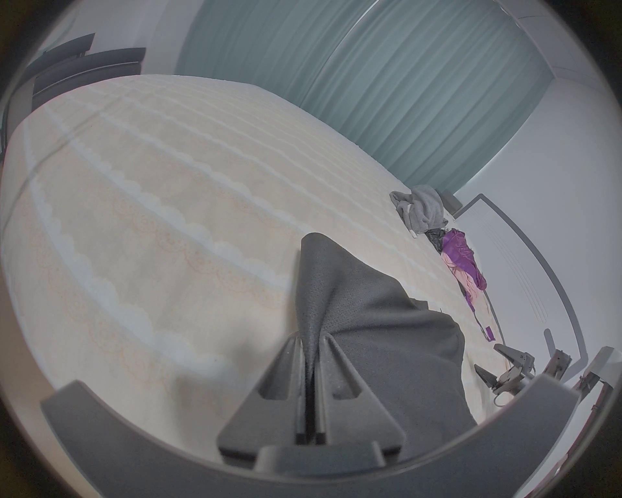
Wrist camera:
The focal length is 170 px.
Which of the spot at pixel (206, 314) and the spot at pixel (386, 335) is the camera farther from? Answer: The spot at pixel (386, 335), it's more distant.
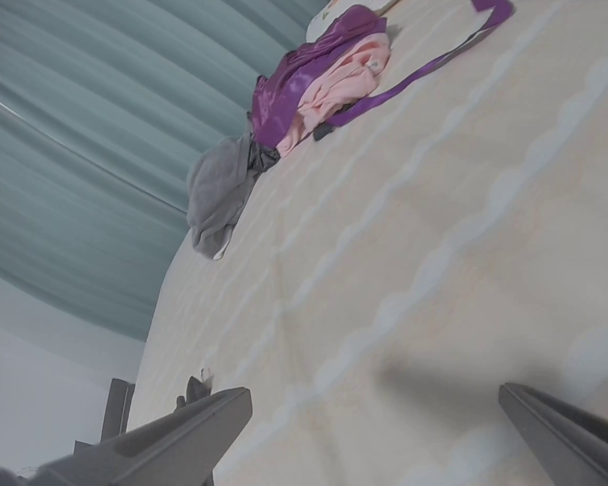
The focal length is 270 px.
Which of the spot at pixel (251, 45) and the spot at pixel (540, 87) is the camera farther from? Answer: The spot at pixel (251, 45), it's more distant.
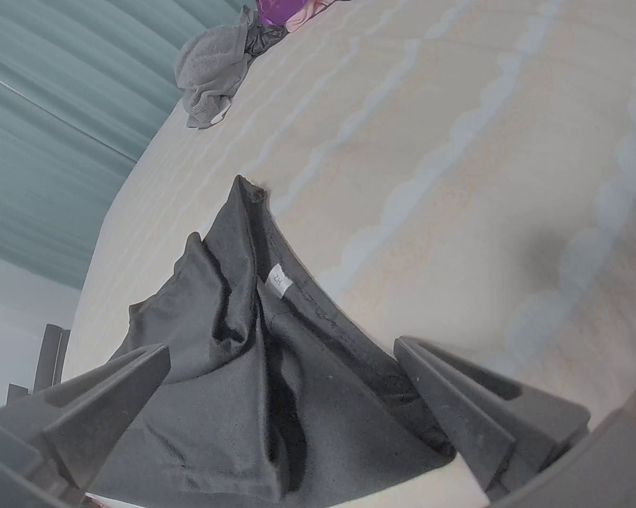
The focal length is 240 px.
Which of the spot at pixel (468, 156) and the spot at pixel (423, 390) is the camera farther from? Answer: The spot at pixel (468, 156), it's more distant.
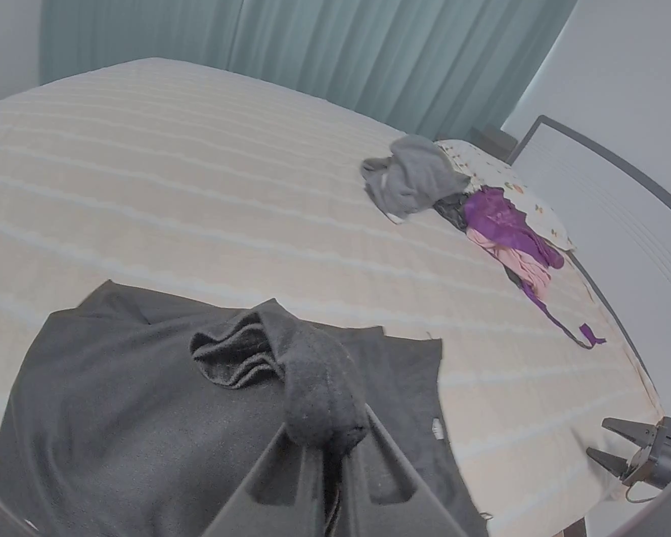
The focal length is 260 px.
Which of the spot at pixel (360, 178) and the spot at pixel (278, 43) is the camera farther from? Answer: The spot at pixel (278, 43), it's more distant.
